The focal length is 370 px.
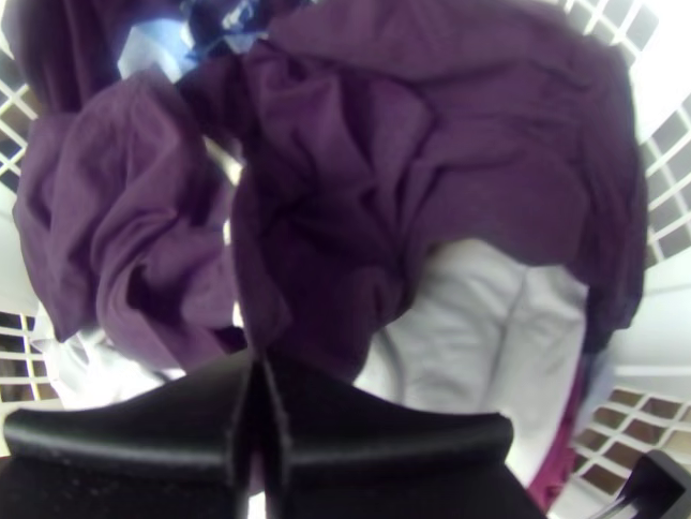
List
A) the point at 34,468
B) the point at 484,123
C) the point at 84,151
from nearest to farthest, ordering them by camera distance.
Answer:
1. the point at 34,468
2. the point at 84,151
3. the point at 484,123

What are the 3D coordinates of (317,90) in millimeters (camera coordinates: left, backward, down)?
(12, -191, -94)

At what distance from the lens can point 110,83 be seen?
0.166m

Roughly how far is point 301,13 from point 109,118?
0.408ft

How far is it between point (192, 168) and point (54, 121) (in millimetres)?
99

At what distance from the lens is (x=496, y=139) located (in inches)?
7.15

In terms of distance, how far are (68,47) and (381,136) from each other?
0.180 metres

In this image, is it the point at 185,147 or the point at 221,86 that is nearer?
the point at 185,147

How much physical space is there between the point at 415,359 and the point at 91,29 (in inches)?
9.81

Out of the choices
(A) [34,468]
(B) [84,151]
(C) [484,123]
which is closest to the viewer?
(A) [34,468]

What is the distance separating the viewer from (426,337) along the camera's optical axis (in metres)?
0.194

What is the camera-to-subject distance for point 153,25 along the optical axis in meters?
0.157

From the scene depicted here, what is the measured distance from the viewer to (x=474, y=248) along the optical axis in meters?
0.202

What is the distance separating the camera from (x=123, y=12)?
13.9 centimetres

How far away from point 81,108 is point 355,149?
6.29 inches

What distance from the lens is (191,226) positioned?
16.4 centimetres

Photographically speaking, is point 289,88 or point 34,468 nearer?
point 34,468

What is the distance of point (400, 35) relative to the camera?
17.6cm

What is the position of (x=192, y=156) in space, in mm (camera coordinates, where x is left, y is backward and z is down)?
(70, -158, -50)

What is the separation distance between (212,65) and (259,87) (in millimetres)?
33

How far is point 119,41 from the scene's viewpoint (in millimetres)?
150

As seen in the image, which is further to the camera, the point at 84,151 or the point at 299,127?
the point at 299,127

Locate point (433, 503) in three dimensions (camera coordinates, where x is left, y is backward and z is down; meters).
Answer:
(-0.013, -0.038, 0.029)
